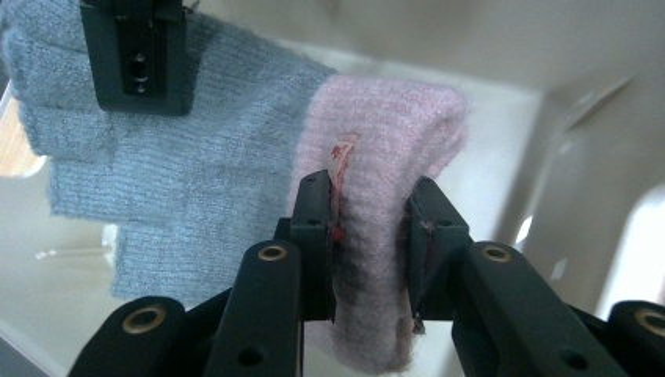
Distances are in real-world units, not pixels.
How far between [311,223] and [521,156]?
0.417 feet

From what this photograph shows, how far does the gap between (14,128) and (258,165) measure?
0.469 ft

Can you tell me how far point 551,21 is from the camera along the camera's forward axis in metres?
0.12

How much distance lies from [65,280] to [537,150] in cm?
25.7

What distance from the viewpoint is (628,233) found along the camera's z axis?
144 mm

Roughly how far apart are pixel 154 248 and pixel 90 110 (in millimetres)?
54

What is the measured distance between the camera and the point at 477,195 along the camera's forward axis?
6.43 inches

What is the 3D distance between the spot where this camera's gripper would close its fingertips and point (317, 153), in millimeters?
26

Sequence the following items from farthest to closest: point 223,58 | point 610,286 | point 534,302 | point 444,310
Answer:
point 610,286, point 223,58, point 444,310, point 534,302

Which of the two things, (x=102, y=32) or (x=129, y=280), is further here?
(x=129, y=280)

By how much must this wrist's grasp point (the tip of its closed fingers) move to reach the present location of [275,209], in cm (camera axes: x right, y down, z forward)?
(-3.2, 0.1, 1.9)

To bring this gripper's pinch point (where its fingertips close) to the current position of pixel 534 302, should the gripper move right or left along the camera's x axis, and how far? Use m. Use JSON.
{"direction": "right", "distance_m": 0.024}

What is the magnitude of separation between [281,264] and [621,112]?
0.17 m

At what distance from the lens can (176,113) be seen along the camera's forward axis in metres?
0.10

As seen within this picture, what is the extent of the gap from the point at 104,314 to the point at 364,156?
6.65 inches

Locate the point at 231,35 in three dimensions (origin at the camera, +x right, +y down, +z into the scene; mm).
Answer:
(-33, -49, 109)

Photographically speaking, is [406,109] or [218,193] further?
[218,193]

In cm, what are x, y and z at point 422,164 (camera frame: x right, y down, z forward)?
(2.6, -0.7, 10.0)

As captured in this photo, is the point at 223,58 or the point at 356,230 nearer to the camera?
the point at 356,230

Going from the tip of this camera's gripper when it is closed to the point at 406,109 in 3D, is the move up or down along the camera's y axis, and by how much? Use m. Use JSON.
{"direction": "up", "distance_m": 0.030}

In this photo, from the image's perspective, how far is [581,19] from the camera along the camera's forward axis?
0.386ft

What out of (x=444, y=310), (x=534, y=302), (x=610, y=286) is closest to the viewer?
(x=534, y=302)

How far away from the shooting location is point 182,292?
0.381 ft

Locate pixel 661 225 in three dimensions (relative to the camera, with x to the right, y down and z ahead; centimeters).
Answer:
(13.7, 1.5, 14.1)

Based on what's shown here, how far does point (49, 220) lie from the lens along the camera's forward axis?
193 millimetres

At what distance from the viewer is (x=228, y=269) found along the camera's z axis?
0.401ft

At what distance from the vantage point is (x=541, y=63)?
5.69 inches
